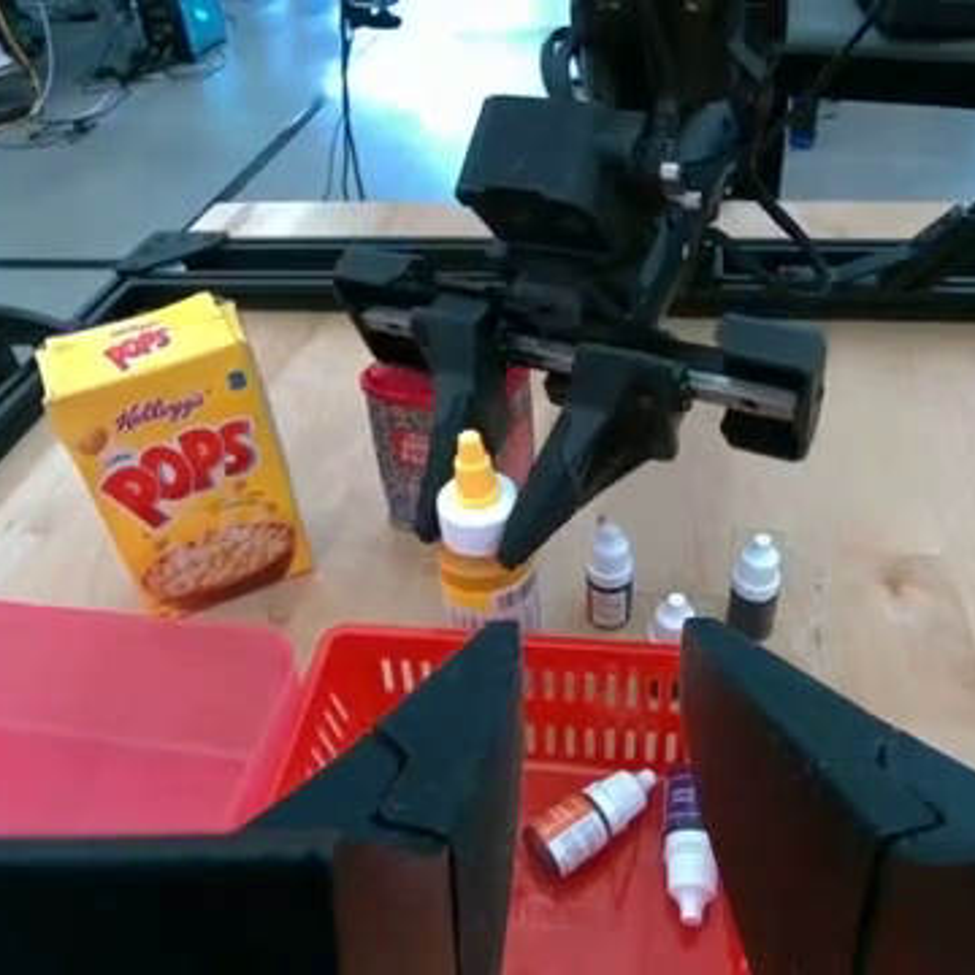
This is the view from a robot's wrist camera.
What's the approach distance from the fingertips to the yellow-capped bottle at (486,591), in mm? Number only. 163
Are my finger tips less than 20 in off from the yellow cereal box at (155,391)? yes
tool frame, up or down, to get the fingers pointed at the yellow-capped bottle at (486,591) down
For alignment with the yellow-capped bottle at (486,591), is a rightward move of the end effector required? no
